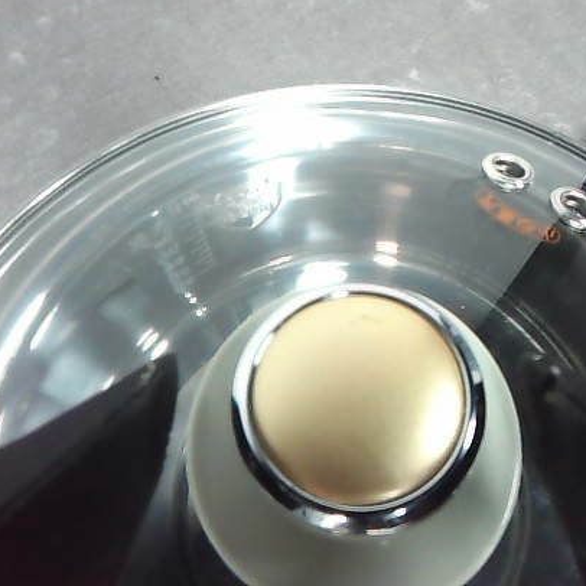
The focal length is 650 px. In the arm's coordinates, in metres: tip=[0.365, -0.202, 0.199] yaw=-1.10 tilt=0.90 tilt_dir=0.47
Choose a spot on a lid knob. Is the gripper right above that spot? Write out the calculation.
Lid knob: at (358, 399)
Going straight down, the gripper lands at: (349, 372)
Error right in the image: about 0.002 m
Error up in the image: about -0.008 m
Image right, in the arm's axes = (cos(yaw), sin(yaw)) = (cos(-1.10), sin(-1.10)) = (0.454, -0.891)
Image up, in the arm's axes = (-sin(yaw), cos(yaw)) = (0.891, 0.454)
Move = error right * image right + error up * image up = 0.002 * (0.454, -0.891) + (-0.008) * (0.891, 0.454) = (-0.006, -0.005) m
Goal = tip + move = (0.365, -0.202) + (-0.006, -0.005) = (0.359, -0.207) m
Distance to move = sqrt((-0.006)^2 + (-0.005)^2) = 0.008 m
Lined up (within 0.02 m)? 0.008 < 0.02, so yes
